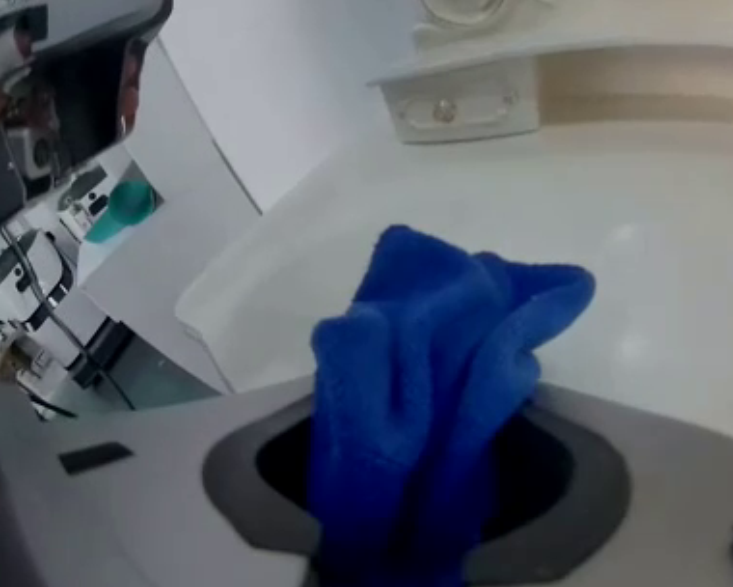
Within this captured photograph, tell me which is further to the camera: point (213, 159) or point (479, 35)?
point (213, 159)

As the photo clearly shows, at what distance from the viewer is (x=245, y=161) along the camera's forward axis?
871 mm

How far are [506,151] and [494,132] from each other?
0.035 m

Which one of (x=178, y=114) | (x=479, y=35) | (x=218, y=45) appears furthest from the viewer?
(x=178, y=114)

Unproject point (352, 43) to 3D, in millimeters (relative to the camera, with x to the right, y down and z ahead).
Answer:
(-42, -411, 378)

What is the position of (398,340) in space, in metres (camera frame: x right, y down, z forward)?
(0.008, 0.013, 0.078)

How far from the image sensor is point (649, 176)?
136 millimetres

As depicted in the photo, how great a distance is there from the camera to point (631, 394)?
8.9 centimetres

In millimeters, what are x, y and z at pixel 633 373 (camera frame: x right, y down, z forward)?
(108, 40, 92)

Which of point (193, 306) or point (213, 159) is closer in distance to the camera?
point (193, 306)

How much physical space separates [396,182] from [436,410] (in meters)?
0.237

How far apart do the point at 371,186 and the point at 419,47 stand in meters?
0.231

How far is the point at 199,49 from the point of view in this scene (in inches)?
22.66

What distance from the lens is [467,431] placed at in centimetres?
7.6

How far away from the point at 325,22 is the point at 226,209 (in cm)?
76.3

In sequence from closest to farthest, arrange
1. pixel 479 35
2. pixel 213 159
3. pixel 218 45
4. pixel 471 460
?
pixel 471 460 → pixel 479 35 → pixel 218 45 → pixel 213 159

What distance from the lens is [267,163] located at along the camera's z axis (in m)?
0.809

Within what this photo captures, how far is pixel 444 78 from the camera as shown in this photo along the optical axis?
0.221 metres

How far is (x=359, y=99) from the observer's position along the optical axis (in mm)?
463

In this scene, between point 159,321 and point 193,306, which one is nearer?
point 193,306

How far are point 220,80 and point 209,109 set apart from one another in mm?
167

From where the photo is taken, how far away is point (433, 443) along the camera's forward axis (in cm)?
8.0
